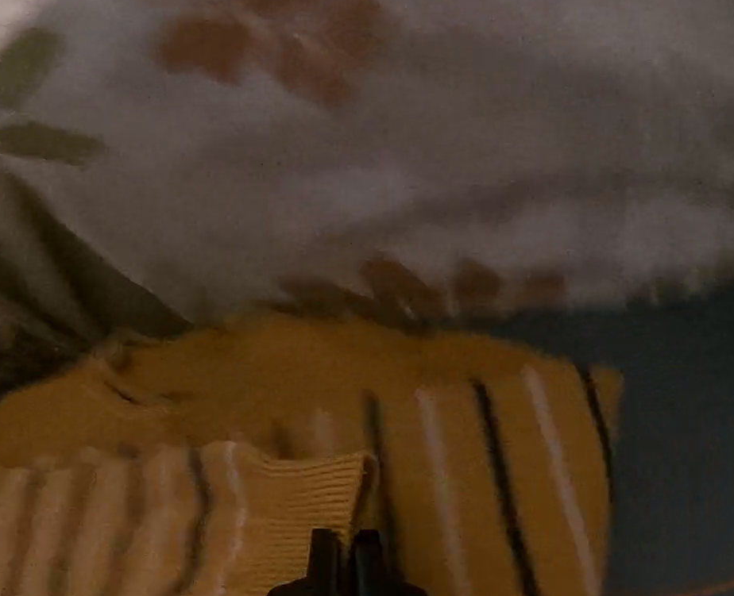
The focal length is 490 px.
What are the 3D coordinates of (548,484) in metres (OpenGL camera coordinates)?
(0.062, -0.059, -0.148)

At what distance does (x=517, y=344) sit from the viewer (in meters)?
0.226

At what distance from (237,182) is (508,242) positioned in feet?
0.379

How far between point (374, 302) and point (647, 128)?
0.499ft

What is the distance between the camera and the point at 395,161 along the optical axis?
0.596 ft

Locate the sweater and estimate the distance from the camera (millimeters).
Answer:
(465, 440), 168 millimeters

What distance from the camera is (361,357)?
216 millimetres

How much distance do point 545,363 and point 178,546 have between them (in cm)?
16.1

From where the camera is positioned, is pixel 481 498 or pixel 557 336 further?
pixel 557 336

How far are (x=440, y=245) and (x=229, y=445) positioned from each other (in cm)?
12.2

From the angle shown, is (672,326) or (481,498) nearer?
(481,498)

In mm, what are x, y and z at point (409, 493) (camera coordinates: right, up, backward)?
(15, -65, -156)

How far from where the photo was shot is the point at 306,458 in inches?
7.08

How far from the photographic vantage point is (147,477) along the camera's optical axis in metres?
0.188

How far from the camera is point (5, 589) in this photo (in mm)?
154

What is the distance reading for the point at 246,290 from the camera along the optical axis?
25.6 cm

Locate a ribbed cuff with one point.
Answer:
[314,496]

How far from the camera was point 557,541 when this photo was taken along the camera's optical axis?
132mm
